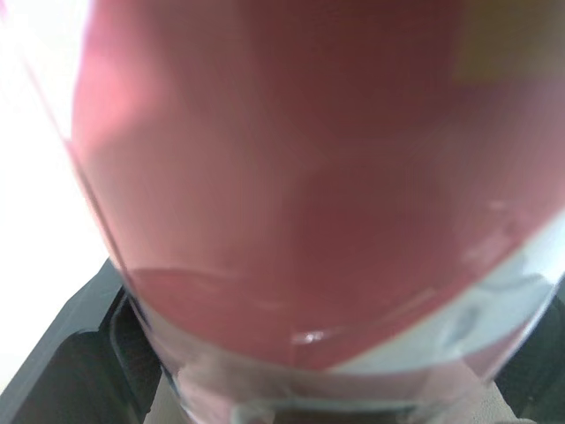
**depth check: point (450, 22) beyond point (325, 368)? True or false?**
True

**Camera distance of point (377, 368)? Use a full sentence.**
In this image, the depth of point (377, 368) is roughly 6.8 cm.

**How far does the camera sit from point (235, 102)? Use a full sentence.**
Point (235, 102) sits 10.1 cm from the camera.

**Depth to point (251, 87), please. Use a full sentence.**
Point (251, 87) is at a depth of 10.1 cm.

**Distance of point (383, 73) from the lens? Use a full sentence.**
From the viewpoint of this photo, point (383, 73) is 11.0 cm away.

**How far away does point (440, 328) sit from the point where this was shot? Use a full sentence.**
The distance from the camera to point (440, 328) is 7.6 cm.

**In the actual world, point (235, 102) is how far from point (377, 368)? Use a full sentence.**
The segment joining point (235, 102) and point (377, 368) has a length of 7.8 cm.

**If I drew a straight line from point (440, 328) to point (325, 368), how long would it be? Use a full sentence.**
Going straight from point (440, 328) to point (325, 368) covers 2.9 cm.

